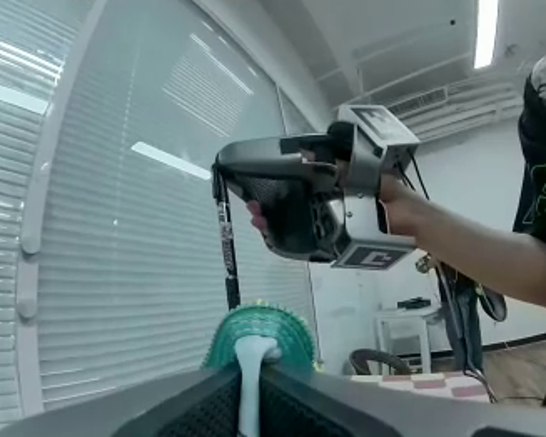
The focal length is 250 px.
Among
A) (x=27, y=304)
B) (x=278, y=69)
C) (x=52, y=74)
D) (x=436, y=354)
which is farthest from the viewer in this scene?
(x=436, y=354)

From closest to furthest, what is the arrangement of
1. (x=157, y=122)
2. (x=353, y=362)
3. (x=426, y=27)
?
(x=157, y=122) < (x=353, y=362) < (x=426, y=27)

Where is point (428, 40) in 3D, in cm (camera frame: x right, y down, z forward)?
(172.1, -192.4, 226.9)

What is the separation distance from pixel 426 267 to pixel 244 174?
8.306ft

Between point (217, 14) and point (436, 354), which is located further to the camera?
point (436, 354)

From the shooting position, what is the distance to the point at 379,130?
0.23 metres

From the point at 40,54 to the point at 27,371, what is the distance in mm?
618

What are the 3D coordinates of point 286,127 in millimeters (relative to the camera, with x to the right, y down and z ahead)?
(86, -545, 1479)

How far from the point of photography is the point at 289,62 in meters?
1.97

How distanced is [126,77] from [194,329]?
27.02 inches

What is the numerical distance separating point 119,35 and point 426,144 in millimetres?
3615

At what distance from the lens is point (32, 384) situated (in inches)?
8.74

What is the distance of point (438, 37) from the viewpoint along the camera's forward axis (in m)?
2.22

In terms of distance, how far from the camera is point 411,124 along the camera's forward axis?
283.0 cm

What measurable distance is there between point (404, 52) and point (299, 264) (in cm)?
276.6

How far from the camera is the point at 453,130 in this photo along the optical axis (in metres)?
2.81

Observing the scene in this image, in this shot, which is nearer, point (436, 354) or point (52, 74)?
point (52, 74)

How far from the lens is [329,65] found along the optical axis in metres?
2.55

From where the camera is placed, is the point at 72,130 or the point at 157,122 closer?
the point at 72,130

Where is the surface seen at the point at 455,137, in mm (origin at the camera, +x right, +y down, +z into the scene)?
(2414, -1079, 2970)

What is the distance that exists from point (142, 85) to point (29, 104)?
1.086ft

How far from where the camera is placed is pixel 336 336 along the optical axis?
135.3 cm

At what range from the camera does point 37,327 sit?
277 mm
